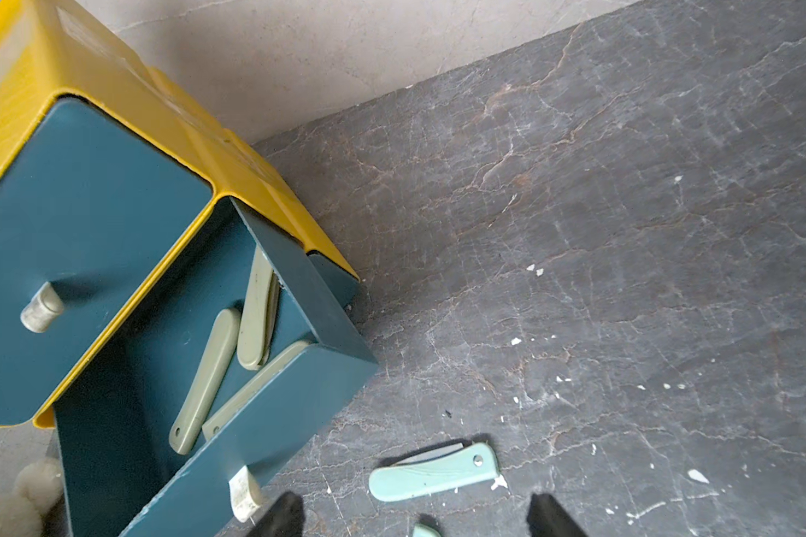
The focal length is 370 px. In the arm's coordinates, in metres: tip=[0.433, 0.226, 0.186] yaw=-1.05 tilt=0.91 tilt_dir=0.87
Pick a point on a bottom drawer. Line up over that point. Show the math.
Bottom drawer: at (149, 506)
Going straight down, the gripper lands at: (528, 476)
Offset right in the picture ≈ -0.151 m
Offset up in the picture ≈ -0.010 m
Picture right, in the arm's axes = (cos(yaw), sin(yaw)) = (cos(-1.05), sin(-1.05)) = (0.498, -0.867)
Picture up, in the arm's axes = (-sin(yaw), cos(yaw)) = (0.867, 0.498)
Move = offset right × picture right + offset up × picture up = -0.151 × (0.498, -0.867) + (-0.010) × (0.867, 0.498) = (-0.084, 0.126) m
Target = tip + move = (0.433, 0.226) + (-0.084, 0.126) = (0.349, 0.352) m
Distance to move = √((-0.084)² + 0.126²) = 0.151 m
Already lined up (within 0.02 m)? 0.151 ≥ 0.02, so no
